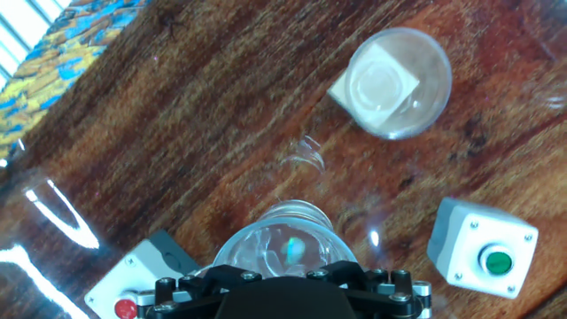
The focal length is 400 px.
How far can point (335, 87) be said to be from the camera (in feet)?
1.26

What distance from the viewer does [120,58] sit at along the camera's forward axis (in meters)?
0.45

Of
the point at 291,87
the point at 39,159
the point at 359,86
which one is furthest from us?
the point at 39,159

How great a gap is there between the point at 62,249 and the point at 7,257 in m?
0.07

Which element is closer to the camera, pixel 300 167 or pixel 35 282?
pixel 300 167

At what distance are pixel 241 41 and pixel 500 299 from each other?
0.42 meters

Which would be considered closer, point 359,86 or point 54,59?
point 359,86

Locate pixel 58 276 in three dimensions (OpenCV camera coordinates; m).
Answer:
(-0.282, 0.138, 0.495)

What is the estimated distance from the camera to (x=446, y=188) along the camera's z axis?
17.79 inches

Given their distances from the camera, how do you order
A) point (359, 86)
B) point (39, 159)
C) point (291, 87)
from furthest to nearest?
1. point (39, 159)
2. point (291, 87)
3. point (359, 86)

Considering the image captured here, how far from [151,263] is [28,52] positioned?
11.05 inches

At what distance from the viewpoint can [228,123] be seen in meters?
0.46

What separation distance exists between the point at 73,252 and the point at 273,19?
364mm

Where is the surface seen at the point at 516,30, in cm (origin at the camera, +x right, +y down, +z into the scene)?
(24.1, -14.1, 42.2)

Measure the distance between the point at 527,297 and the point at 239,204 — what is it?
35.3 centimetres

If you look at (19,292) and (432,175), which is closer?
(432,175)

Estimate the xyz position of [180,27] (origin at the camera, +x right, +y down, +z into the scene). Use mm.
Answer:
(-117, -151, 441)

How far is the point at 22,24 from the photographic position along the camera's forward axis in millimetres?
451

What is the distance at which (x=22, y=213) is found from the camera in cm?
48.5

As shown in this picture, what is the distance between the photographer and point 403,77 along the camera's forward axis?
0.38 m

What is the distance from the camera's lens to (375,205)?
0.46 metres

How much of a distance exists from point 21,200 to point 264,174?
296 mm

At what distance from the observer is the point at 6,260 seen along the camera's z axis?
0.50m
